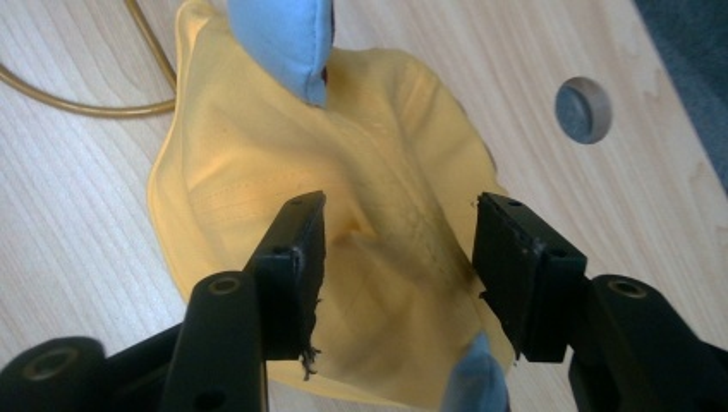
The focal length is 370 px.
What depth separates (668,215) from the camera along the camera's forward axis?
28.2cm

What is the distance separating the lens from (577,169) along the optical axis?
26.5cm

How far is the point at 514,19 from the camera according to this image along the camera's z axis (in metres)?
0.260

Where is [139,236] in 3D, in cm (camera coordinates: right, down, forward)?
(-12.0, 1.6, 19.9)

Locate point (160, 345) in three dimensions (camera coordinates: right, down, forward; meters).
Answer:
(-0.036, 0.025, 0.066)

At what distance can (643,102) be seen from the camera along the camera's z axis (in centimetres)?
28.2

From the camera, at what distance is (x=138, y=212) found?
19.9 centimetres

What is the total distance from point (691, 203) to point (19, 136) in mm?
442

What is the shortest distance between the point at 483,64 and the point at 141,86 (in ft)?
0.692

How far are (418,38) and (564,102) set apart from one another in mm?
116

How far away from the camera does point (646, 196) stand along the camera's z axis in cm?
27.8

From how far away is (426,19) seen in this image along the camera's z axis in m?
0.244

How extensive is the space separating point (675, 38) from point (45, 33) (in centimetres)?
142.4

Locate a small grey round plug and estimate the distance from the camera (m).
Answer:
(581,107), 0.269 m

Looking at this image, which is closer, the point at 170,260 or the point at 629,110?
the point at 170,260

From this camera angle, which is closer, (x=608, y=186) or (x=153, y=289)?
(x=153, y=289)

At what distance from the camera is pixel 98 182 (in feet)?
0.642

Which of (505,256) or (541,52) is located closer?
(505,256)
